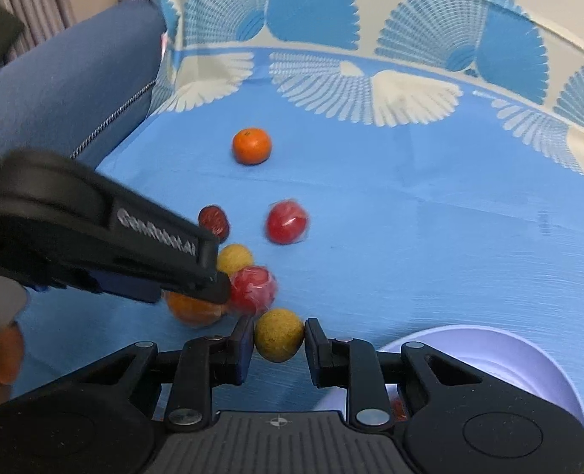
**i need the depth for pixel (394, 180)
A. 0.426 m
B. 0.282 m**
B

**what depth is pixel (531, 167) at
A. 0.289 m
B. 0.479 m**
A

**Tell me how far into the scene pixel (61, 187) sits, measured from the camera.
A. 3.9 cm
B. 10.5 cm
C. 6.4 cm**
C

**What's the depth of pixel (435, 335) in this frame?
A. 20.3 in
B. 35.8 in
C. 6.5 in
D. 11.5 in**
C

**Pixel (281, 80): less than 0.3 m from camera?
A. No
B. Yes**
A

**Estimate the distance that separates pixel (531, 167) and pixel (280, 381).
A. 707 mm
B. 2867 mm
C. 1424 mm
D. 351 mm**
D

